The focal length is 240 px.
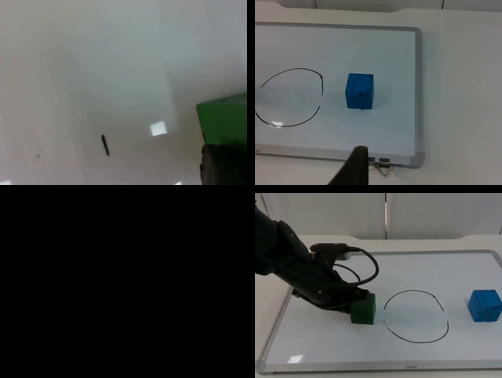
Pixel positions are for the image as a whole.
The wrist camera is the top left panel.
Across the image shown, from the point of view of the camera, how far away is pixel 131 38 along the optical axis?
0.487 feet

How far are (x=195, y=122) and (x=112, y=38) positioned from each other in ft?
0.244

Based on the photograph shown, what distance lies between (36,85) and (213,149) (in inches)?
3.95

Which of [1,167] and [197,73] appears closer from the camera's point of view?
[1,167]

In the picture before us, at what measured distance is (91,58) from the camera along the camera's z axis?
0.143 metres

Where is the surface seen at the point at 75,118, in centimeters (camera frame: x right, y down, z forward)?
(-2.9, 1.3, 13.9)

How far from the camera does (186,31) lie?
15.5 centimetres

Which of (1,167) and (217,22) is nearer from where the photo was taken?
(1,167)

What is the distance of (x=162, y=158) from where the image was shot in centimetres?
14.6

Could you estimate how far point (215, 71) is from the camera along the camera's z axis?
0.513 ft

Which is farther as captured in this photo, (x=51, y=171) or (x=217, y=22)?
(x=217, y=22)

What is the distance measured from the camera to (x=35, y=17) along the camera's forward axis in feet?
0.459

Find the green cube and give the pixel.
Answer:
(224,119)

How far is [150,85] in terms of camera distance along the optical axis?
0.148 metres

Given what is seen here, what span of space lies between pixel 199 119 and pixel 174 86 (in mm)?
26

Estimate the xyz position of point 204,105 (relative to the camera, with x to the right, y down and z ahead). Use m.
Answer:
(0.046, 0.005, 0.137)

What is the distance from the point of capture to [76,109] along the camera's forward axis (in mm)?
140

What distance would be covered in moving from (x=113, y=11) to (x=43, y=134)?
0.280 feet
